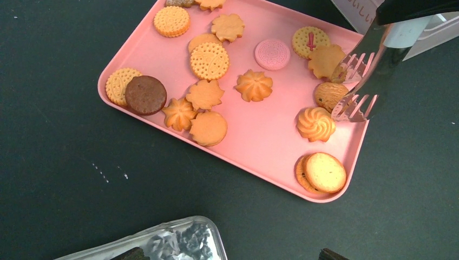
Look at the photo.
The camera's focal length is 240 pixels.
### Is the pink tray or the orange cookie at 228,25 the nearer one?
the pink tray

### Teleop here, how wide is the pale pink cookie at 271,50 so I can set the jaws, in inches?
around 1.7 inches

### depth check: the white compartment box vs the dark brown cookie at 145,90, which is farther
the white compartment box

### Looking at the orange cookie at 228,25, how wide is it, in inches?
around 1.6 inches

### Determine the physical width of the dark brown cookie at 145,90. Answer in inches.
around 1.7 inches

